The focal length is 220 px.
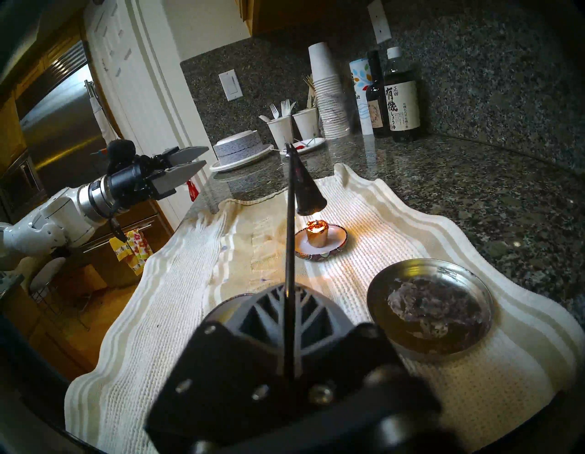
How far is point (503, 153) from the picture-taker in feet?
1.00

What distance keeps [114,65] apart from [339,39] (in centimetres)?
134.9

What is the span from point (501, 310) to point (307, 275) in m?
0.15

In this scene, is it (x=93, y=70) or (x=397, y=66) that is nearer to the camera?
(x=397, y=66)

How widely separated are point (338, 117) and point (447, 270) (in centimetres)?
66.6

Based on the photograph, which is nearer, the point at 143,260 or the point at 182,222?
the point at 182,222

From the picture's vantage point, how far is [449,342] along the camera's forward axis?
0.11 m

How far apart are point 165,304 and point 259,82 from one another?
0.94m

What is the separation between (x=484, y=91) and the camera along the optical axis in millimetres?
304

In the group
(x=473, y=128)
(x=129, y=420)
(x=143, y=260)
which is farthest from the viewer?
(x=143, y=260)

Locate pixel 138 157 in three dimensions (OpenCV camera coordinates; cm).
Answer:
(-25.1, -11.3, 34.4)

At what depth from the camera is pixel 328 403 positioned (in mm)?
48

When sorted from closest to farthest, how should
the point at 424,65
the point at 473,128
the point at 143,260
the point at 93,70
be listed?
the point at 473,128
the point at 424,65
the point at 93,70
the point at 143,260

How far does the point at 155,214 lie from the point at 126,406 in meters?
1.93

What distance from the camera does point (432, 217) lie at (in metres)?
0.20

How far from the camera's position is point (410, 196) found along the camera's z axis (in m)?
0.28

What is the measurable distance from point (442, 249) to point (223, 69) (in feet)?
3.33

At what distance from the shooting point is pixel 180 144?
1.09m

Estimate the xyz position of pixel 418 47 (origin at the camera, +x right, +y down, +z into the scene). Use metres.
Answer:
(0.283, -0.387, 0.402)

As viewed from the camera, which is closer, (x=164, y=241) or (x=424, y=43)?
(x=424, y=43)

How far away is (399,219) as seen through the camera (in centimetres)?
23.7

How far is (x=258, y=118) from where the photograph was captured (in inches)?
37.06

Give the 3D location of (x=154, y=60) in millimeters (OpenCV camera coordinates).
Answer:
(-619, -759, 874)
